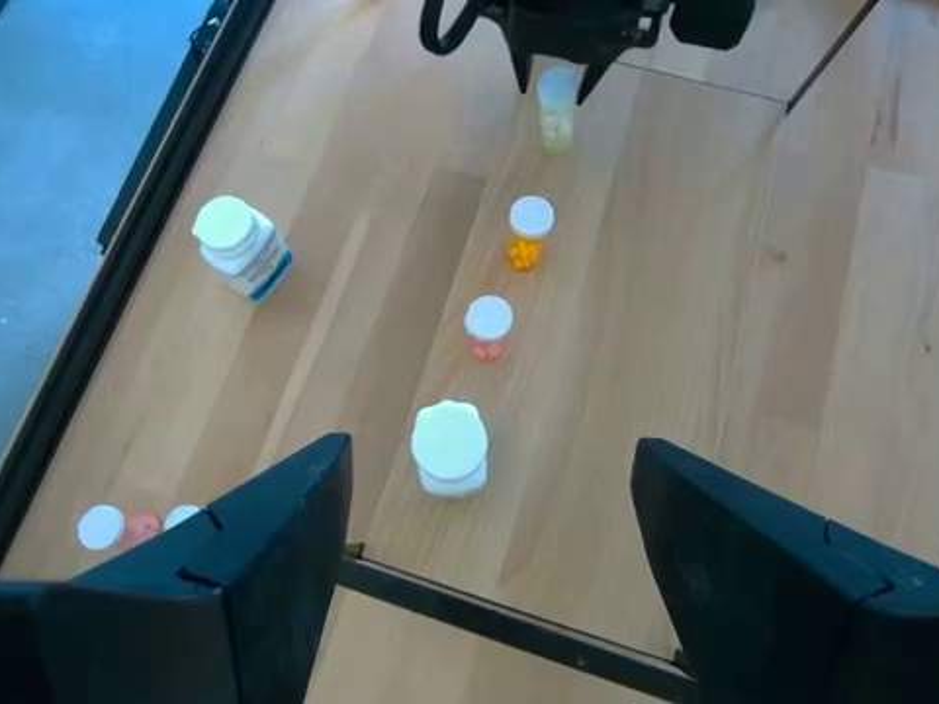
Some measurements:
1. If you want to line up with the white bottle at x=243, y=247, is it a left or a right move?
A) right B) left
B)
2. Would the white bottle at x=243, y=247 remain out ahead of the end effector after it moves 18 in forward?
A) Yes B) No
B)
